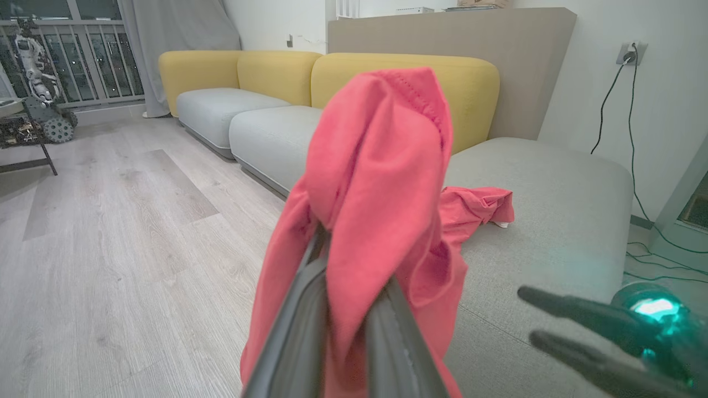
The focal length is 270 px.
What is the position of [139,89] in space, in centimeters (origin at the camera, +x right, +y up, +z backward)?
(-247.1, 116.7, -305.3)

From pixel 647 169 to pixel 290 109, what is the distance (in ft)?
5.864

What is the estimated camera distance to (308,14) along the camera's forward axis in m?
2.169

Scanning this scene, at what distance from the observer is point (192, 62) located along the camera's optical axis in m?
2.382

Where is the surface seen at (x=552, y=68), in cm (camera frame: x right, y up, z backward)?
(88.5, 53.5, -115.2)

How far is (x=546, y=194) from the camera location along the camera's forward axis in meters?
0.700

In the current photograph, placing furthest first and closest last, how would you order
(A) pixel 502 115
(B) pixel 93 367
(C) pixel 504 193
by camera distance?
(A) pixel 502 115, (B) pixel 93 367, (C) pixel 504 193

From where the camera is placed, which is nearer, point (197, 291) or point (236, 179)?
point (197, 291)

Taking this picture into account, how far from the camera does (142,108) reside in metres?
2.991

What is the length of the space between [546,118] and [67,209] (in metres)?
2.412

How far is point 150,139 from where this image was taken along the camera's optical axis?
225.6 cm

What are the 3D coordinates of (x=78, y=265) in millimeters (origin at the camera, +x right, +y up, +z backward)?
(-996, -277, -938)

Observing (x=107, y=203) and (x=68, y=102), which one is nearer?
(x=107, y=203)

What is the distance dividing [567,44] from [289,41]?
2139 millimetres

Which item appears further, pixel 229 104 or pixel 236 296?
pixel 229 104

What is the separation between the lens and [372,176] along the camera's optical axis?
0.084 m

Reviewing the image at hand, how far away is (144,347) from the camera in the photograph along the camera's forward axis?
2.256 feet

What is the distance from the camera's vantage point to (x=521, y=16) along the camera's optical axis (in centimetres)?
112.7

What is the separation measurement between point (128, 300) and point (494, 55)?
1.736 metres

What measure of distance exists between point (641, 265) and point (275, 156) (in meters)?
1.641

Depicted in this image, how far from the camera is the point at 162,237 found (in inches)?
43.25

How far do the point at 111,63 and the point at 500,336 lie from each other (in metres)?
4.047

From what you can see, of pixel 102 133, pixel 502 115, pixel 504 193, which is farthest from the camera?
pixel 102 133
